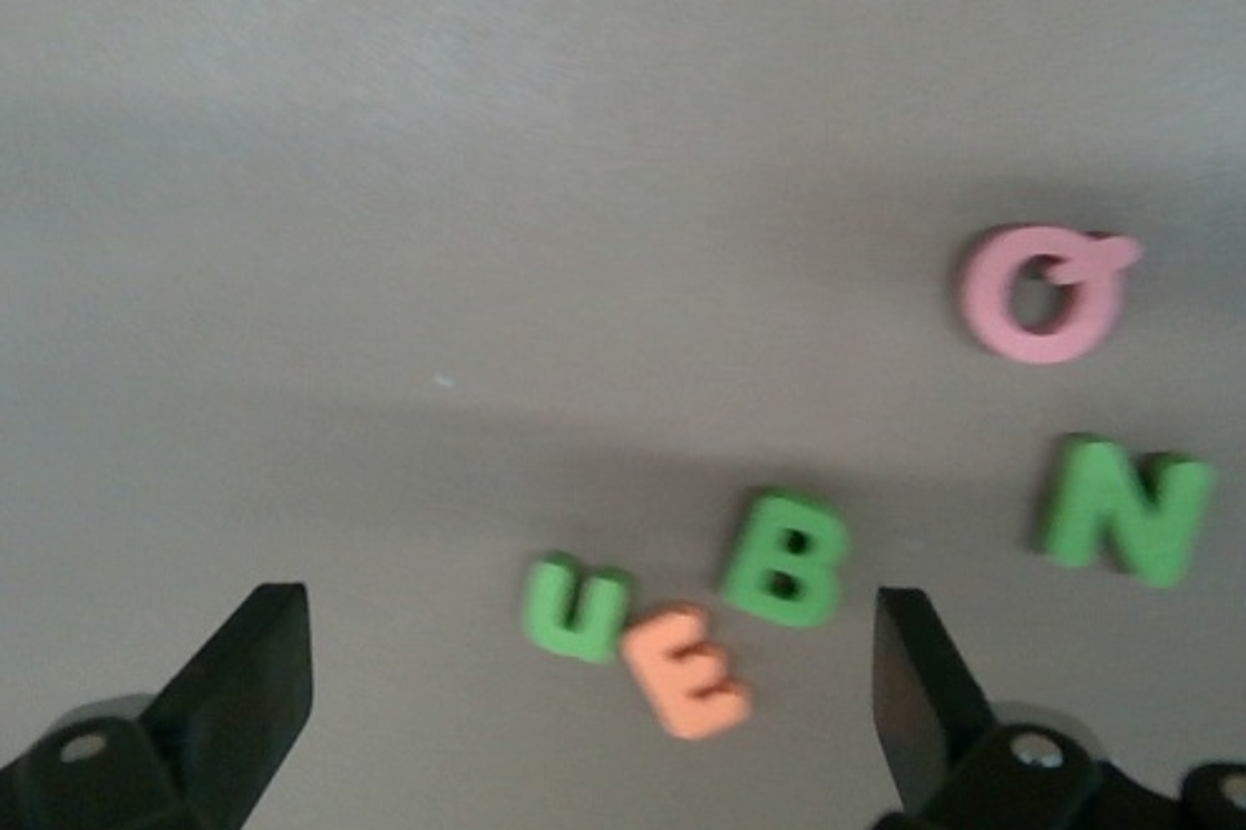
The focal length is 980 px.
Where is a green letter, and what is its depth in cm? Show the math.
Pixel: (781, 579)
Endpoints: (769, 620), (815, 500)
Apparent size = sqrt((815 - 769)^2 + (620 - 500)^2) = 129 px
Real size: about 3.3 cm
Depth = focal length * real size / apparent size = 980 * 3.3 / 129 = 25.1 cm
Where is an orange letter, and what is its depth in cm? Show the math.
Pixel: (680, 672)
Endpoints: (654, 617), (718, 731)
Apparent size = sqrt((718 - 654)^2 + (731 - 617)^2) = 131 px
Real size: about 3.4 cm
Depth = focal length * real size / apparent size = 980 * 3.4 / 131 = 25.4 cm
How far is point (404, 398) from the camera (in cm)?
25.7
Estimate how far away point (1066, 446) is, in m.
0.23
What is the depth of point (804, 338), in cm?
24.0
